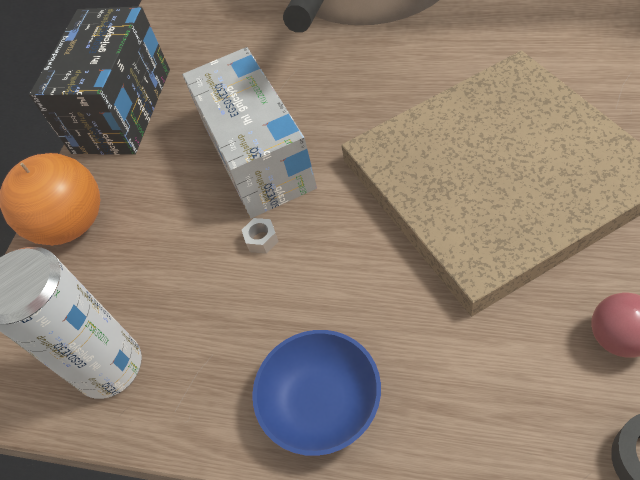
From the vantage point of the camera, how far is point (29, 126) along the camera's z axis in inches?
82.05

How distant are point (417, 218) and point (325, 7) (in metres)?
0.30

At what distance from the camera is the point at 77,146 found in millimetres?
602

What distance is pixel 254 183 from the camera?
50.3 cm

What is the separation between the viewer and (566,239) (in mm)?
450

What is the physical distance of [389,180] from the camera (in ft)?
1.66

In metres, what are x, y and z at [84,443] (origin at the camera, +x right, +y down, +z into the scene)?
(-0.170, 0.147, 0.444)

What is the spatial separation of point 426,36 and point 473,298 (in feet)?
1.05

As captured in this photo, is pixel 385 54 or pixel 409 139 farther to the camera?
pixel 385 54

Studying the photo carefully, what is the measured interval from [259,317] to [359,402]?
0.11 meters

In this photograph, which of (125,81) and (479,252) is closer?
(479,252)

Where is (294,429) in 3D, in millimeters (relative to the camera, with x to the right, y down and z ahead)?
(-17, 129, 420)

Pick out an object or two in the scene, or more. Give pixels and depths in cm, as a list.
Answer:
- bowl (316, 392): 43.4 cm

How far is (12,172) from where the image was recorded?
0.51 m

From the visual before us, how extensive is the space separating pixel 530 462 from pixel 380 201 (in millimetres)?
229

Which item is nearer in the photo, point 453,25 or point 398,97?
point 398,97

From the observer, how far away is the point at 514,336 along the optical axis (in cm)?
43.9

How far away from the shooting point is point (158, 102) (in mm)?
639
